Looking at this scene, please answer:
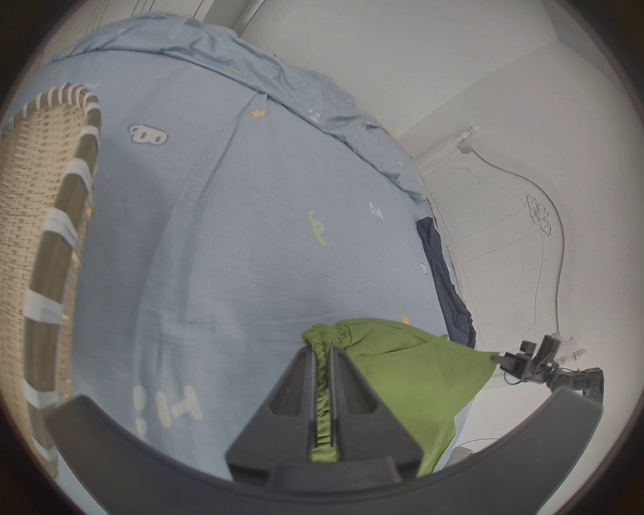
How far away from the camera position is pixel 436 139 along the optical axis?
3.413 ft

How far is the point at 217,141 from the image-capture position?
16.8 centimetres

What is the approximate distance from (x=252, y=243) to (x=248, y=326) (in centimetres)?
7.4

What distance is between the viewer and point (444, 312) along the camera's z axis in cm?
44.6

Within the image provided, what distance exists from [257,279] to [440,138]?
5.260 feet

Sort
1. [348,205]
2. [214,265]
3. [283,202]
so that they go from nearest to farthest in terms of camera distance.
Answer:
[214,265] → [283,202] → [348,205]

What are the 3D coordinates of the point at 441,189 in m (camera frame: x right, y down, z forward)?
(0.766, -0.436, 0.933)

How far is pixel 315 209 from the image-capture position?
0.23 m

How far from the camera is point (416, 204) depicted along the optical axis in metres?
0.71

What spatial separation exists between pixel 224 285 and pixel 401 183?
2.241 feet

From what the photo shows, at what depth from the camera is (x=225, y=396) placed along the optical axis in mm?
93

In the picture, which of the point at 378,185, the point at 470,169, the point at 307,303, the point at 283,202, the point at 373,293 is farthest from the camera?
the point at 470,169

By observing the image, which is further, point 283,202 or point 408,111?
point 408,111

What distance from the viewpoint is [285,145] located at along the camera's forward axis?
25.2 centimetres

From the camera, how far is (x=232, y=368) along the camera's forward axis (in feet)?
0.34

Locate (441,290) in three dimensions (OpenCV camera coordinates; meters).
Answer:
(0.383, 0.104, 0.485)

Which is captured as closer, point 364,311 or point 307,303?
point 307,303

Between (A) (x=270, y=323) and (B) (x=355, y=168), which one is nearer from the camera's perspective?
(A) (x=270, y=323)

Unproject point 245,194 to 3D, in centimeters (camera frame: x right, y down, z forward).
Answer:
(-8.1, -6.8, 17.0)

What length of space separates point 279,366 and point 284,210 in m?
0.16

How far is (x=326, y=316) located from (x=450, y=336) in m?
0.48

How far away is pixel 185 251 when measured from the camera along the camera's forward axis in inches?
4.49

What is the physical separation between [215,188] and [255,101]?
0.25 meters
